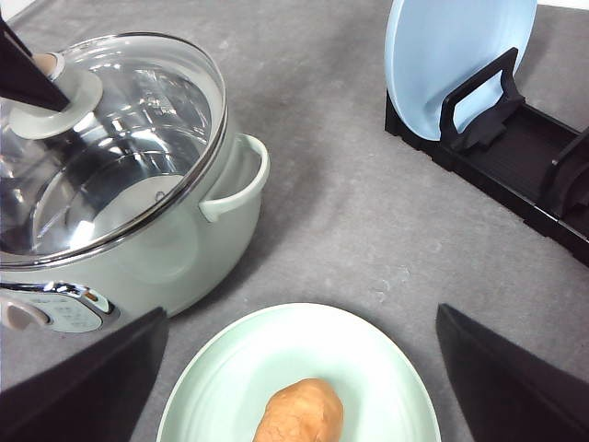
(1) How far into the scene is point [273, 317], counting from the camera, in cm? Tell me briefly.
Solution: The distance from the camera to point [273, 317] is 34.8 centimeters.
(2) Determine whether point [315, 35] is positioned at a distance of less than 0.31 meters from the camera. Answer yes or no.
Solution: No
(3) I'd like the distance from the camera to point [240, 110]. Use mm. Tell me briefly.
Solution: The depth of point [240, 110] is 532 millimeters.
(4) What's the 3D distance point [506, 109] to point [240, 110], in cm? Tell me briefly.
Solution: Point [506, 109] and point [240, 110] sit about 31.0 centimeters from each other.
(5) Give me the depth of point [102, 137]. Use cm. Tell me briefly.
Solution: In camera coordinates, point [102, 137] has a depth of 43.1 centimeters.
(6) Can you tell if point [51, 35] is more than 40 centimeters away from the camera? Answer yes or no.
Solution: Yes
